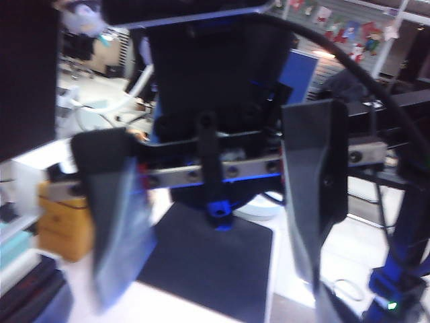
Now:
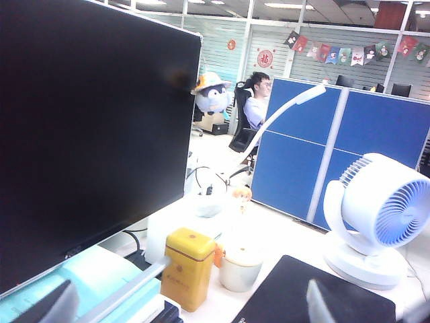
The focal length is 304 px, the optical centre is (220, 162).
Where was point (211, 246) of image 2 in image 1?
hidden
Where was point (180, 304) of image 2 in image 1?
[61, 256]
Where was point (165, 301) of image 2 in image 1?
[41, 255]
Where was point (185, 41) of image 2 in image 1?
out of view
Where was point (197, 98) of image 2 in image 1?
[62, 15]
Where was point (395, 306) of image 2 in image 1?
[272, 232]
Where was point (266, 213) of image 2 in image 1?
hidden
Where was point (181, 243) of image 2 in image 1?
hidden
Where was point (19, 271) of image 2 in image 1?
out of view
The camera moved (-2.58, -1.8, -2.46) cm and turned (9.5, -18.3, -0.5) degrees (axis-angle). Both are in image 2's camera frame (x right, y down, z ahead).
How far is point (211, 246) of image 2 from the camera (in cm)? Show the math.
Match in image 1: hidden, so can't triangulate
Estimated depth ≈ 57.3 cm
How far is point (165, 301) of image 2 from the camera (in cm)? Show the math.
Match in image 1: (41, 255)
Lens distortion: small
Corrected for the turn = (41, 255) rotated by (-9.5, 18.3, 0.5) degrees = (147, 297)
Disparity in x = 147 - 165 = -18 px
Pixels from centre = 147 - 220 = -73 px
Depth = (focal length · move right - pixels from centre · move ahead) / disparity = (304 · (-2.58) - (-73) · (-2.46)) / (-18) = (-784.32 - 179.58) / (-18) = -963.9 / (-18) = 53.5 cm
